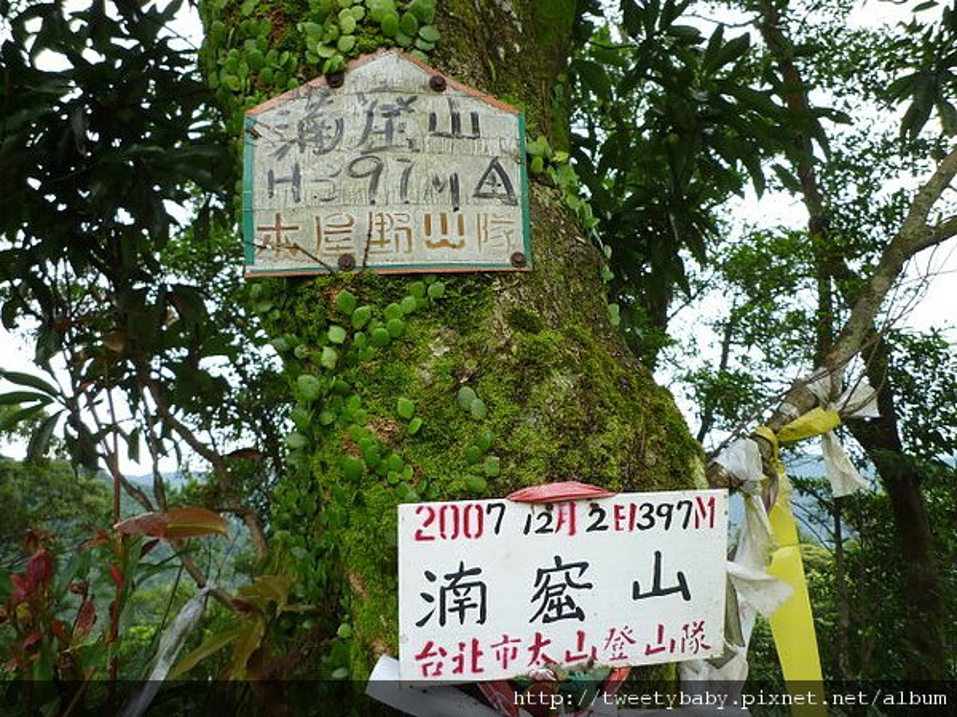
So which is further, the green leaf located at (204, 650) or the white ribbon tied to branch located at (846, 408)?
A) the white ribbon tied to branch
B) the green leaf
A)
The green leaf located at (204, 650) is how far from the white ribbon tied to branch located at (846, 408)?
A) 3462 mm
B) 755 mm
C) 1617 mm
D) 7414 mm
B)
